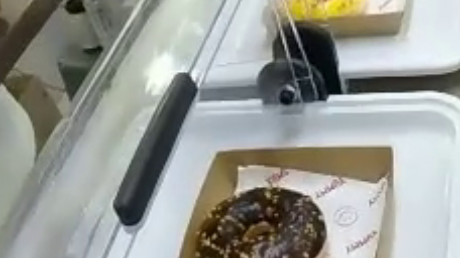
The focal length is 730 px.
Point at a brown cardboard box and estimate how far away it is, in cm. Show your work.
Location: (366, 164)
Edge pixels: (187, 222), (389, 227)
Apparent size = sqrt((389 - 187)^2 + (227 - 222)^2) = 202 px
Real size: about 14.7 cm
Distance from the camera = focal length * real size / apparent size = 730 * 14.7 / 202 = 53.1 cm
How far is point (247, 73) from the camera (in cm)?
66.5
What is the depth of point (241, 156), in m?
0.57
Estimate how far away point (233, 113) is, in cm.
62.3
